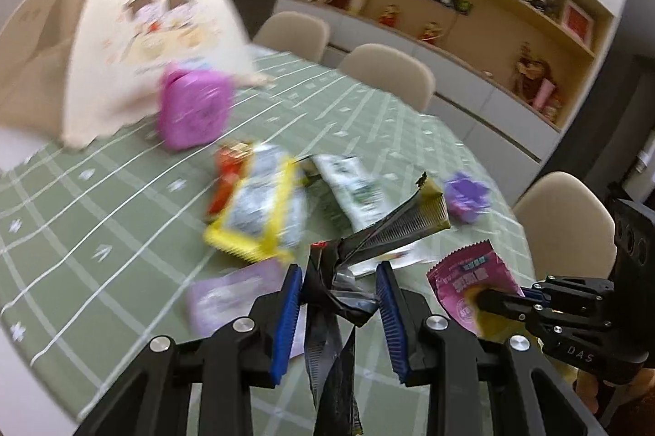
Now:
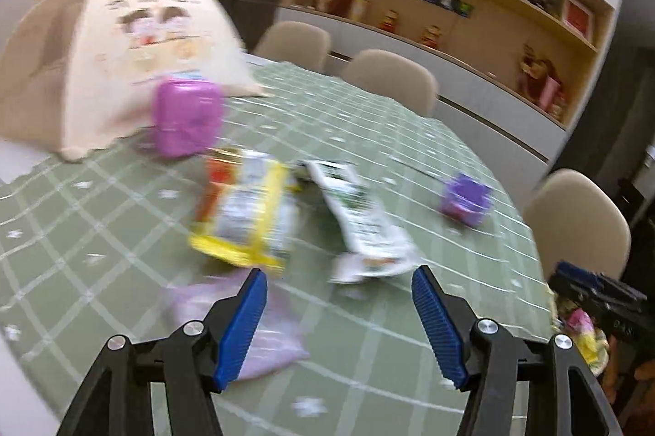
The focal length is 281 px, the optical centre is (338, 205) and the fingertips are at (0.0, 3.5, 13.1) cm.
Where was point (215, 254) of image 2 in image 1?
[228, 248]
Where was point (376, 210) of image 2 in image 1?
[381, 205]
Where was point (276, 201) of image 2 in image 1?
[287, 194]
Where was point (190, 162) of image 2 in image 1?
[197, 153]
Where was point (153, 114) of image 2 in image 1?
[158, 102]
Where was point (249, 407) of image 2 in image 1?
[272, 399]
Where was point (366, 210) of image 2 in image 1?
[373, 205]
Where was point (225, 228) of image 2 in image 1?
[239, 222]
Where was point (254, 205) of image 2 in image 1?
[267, 199]
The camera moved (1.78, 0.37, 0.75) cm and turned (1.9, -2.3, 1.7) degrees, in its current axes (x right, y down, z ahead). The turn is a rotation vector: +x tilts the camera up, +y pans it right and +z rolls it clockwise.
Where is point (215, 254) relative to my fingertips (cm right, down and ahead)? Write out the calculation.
Same point in image 1: (228, 248)
Lens distortion: too large to triangulate
Depth by eye ≈ 18.0 cm
Right of the camera ≈ -8.5 cm
Down from the camera ≈ 3.5 cm
Offset = (right, down, depth) − fingertips = (-8.5, 3.5, 18.0) − (0.0, 3.5, 13.1) = (-8.5, 0.0, 4.9) cm
Between the fingers? no
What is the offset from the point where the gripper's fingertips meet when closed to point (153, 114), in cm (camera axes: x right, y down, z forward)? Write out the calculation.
Same point in image 1: (158, 102)
Lens distortion: too large to triangulate
Depth by eye ≈ 23.9 cm
Right of the camera ≈ -19.5 cm
Down from the camera ≈ -9.7 cm
Offset = (right, down, depth) − fingertips = (-19.5, -9.7, 23.9) − (0.0, 3.5, 13.1) = (-19.5, -13.2, 10.8) cm
Between the fingers? no
